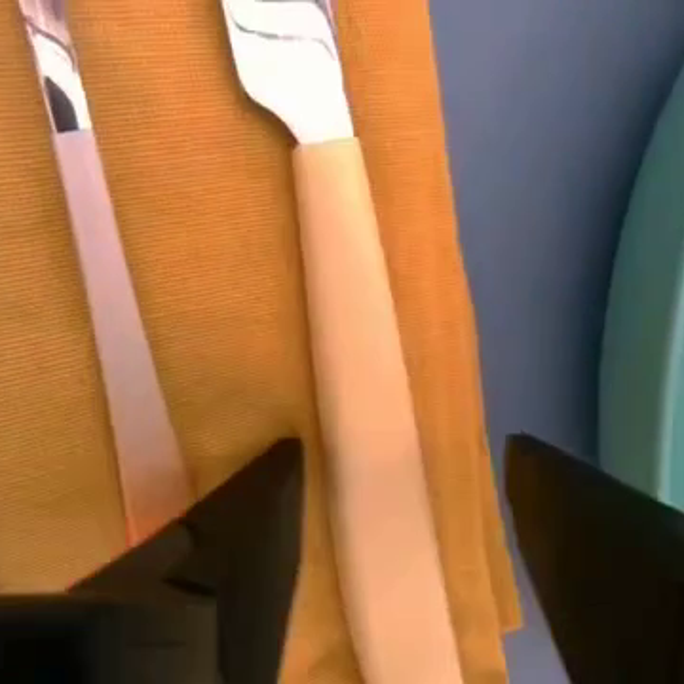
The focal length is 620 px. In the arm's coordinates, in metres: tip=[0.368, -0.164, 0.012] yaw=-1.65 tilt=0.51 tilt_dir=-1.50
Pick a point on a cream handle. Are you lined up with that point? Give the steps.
Cream handle: pixel (367, 456)
Going straight down, the gripper lands at: (400, 455)
Offset right in the picture ≈ -0.008 m
Offset up in the picture ≈ 0.002 m
Picture right, in the arm's axes = (cos(yaw), sin(yaw)) = (cos(-1.65), sin(-1.65)) = (-0.079, -0.997)
Picture up, in the arm's axes = (-sin(yaw), cos(yaw)) = (0.997, -0.079)
Move = offset right × picture right + offset up × picture up = -0.008 × (-0.079, -0.997) + 0.002 × (0.997, -0.079) = (0.003, 0.008) m
Goal = tip + move = (0.368, -0.164) + (0.003, 0.008) = (0.371, -0.156) m
Length of the move = √(0.003² + 0.008²) = 0.009 m
Lined up (within 0.02 m)? 0.009 < 0.02, so yes
